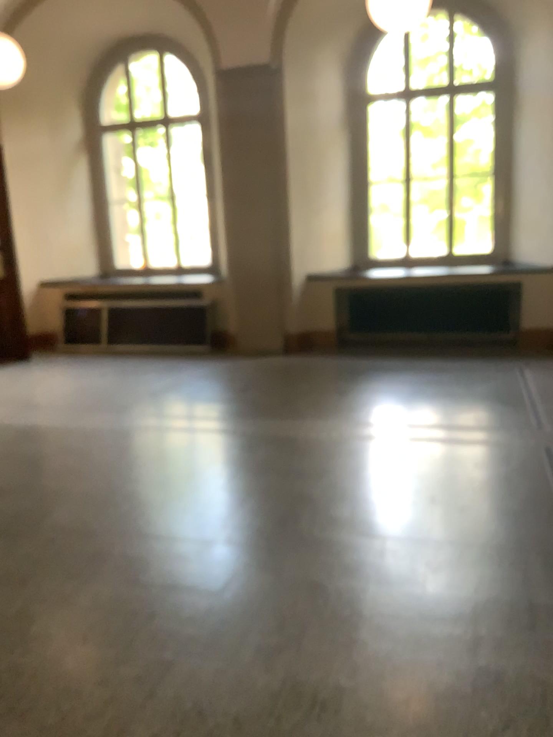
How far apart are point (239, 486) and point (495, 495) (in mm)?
1401

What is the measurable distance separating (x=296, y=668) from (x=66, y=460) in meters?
2.55

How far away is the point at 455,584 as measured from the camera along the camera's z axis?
8.26 ft

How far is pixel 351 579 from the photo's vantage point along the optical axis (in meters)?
2.60

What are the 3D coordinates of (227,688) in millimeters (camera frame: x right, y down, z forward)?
(-152, 1042, 2002)

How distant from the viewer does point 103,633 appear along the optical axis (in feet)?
7.62

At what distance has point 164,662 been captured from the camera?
215 cm

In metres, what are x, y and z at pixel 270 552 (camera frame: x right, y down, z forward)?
(-0.02, 0.87, 2.85)

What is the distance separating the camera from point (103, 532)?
3125 millimetres

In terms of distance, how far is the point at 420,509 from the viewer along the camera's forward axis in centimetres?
319

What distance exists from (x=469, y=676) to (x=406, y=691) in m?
0.22

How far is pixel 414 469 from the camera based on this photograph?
3709 millimetres

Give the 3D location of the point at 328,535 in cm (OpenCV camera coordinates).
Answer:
(25, 83, 297)

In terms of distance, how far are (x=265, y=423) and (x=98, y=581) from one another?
2.21 m

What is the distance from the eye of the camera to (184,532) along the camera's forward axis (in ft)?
10.1

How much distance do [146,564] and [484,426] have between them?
2.59 m

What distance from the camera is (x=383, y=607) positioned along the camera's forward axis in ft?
7.86
